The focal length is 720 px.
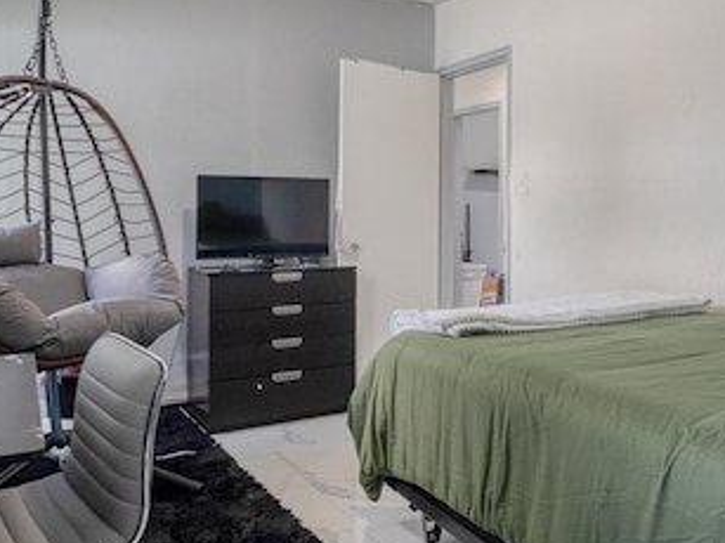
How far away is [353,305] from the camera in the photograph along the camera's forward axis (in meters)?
4.18

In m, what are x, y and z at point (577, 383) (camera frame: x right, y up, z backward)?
(0.50, -0.26, -1.61)

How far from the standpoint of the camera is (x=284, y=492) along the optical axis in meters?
2.93

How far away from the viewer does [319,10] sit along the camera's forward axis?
4615mm

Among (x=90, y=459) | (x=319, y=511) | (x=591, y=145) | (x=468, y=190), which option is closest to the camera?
(x=90, y=459)

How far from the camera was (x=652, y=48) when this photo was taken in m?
3.24

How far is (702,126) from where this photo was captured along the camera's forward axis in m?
3.00

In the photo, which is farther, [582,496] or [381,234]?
[381,234]

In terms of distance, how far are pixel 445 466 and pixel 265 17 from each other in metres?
3.31

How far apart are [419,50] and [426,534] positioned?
3.51 meters

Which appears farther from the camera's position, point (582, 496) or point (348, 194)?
point (348, 194)

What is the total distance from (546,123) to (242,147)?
1.80 meters

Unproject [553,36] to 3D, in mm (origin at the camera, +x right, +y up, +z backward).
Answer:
(1049, 1269, -3851)

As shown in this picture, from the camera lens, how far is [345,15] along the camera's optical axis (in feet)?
15.4

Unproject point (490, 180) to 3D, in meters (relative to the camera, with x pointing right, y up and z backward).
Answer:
(1.41, 0.98, -7.69)

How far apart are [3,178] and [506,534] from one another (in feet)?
10.8

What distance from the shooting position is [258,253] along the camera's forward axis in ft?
13.7

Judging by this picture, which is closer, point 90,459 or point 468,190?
point 90,459

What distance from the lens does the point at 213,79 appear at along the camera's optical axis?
171 inches

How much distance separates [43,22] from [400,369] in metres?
2.60

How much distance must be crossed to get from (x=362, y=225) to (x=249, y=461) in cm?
172

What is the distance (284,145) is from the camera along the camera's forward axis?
4535 millimetres

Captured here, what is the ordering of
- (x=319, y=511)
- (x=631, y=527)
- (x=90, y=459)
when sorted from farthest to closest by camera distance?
(x=319, y=511) > (x=90, y=459) > (x=631, y=527)
